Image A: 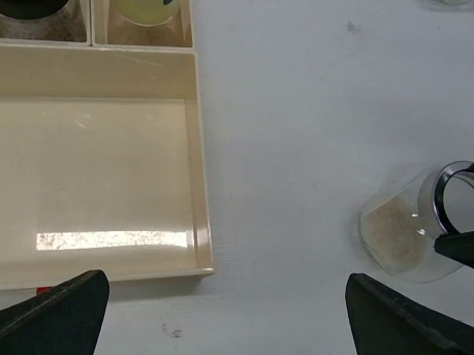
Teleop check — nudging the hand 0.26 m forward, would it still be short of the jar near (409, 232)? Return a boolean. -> false
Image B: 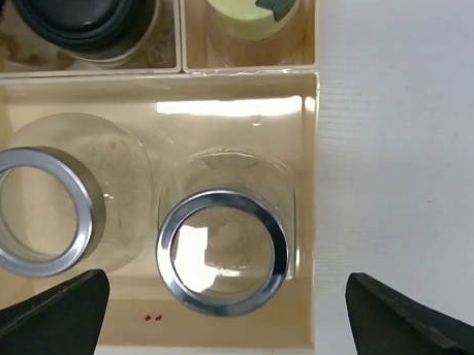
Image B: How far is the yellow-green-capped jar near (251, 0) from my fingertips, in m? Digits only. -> 0.123
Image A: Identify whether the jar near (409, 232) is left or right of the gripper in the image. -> right
